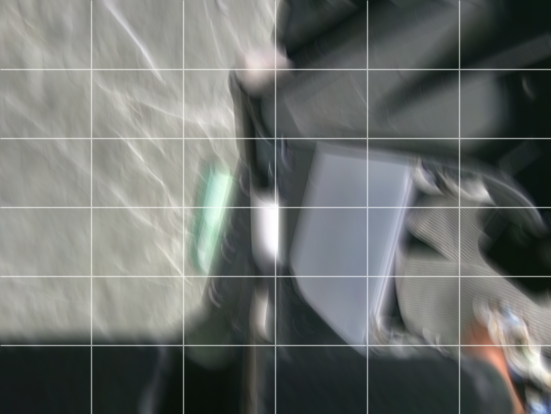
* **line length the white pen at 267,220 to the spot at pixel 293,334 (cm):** 5.3
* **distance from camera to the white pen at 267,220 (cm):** 12.8
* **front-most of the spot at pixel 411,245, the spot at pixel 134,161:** spot at pixel 134,161
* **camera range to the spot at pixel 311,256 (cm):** 49.8
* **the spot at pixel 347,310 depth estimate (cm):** 64.9
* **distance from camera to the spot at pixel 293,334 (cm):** 8.0
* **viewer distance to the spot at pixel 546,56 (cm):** 10.4
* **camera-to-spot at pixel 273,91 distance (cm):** 9.7
